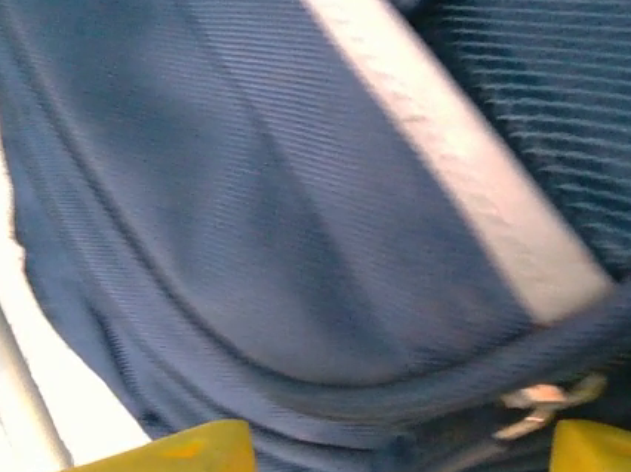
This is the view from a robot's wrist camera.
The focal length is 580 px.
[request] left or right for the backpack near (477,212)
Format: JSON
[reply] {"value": "right"}
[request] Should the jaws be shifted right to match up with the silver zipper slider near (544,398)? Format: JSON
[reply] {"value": true}
